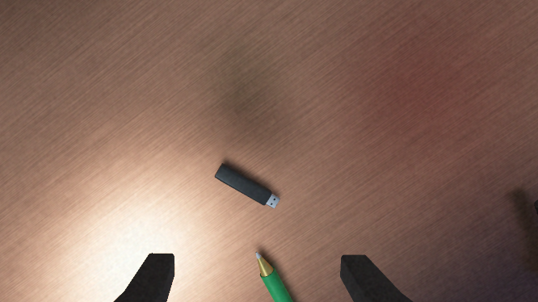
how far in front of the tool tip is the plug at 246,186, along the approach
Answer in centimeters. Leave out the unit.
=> 9.5
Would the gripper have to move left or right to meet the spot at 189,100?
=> left
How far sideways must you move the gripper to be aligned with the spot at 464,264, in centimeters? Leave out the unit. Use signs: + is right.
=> 14.7
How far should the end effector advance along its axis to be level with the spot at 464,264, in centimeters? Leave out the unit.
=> 10.0
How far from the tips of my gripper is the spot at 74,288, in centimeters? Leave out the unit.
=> 17.6
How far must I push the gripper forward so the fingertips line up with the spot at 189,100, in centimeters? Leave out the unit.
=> 10.2
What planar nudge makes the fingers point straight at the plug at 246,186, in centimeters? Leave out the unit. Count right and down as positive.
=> 0.0, -0.1
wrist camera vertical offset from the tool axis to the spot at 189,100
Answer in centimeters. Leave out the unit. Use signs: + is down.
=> -5.5
